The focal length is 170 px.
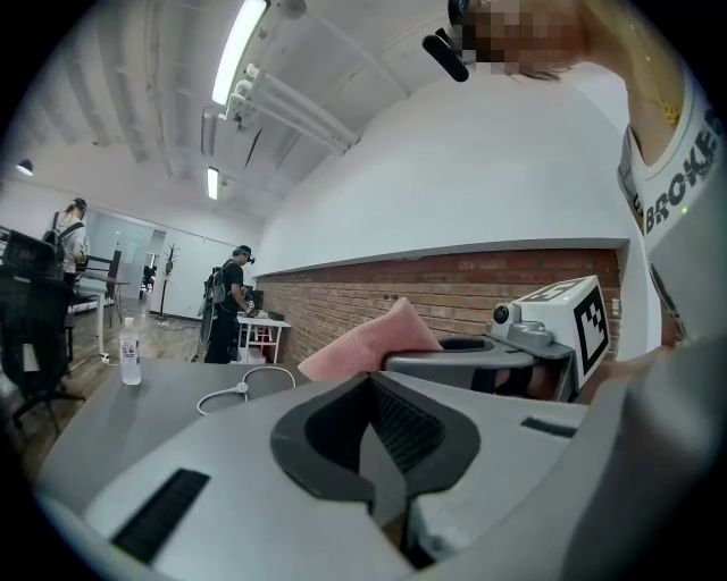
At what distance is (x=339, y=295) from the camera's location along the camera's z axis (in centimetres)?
142.0

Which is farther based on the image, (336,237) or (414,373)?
(336,237)

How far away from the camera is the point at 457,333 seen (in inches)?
28.50

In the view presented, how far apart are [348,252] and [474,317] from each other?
35.32 inches

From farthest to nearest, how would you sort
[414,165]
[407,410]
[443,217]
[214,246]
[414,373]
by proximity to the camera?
[214,246], [414,165], [443,217], [414,373], [407,410]

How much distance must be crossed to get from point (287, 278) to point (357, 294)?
1.580 metres

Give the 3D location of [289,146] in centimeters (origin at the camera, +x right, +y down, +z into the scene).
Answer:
(-110.5, -214.8, 205.0)

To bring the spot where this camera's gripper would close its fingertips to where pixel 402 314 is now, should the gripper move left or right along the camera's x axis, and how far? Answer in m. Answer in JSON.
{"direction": "right", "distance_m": 0.020}

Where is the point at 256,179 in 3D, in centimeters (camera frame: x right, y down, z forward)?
(-210.1, -215.5, 275.5)

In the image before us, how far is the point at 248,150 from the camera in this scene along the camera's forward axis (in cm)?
174.1

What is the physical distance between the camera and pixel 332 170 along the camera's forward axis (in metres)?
1.840

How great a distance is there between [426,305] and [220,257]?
5.140 m

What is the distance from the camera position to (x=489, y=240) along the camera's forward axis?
1.892 ft

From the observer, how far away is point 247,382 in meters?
0.547

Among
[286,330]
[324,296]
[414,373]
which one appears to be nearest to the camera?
[414,373]

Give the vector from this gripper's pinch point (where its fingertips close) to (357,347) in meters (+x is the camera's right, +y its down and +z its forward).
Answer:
(-0.011, -0.013, 0.003)

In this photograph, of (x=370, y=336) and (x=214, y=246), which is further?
(x=214, y=246)

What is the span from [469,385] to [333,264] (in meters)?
1.406

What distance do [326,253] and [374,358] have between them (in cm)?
141.6

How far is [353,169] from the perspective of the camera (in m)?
1.459

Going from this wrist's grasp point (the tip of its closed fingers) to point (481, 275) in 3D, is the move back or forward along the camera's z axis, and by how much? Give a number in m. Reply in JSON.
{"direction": "forward", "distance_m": 0.581}

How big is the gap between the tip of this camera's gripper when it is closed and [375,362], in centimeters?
0.3

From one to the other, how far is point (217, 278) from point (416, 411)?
240.2 centimetres

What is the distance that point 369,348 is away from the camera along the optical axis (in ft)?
0.365

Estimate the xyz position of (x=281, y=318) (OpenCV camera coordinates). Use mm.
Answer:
(-1117, 421, 2225)

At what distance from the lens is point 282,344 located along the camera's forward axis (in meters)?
2.136

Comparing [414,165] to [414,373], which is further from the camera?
[414,165]
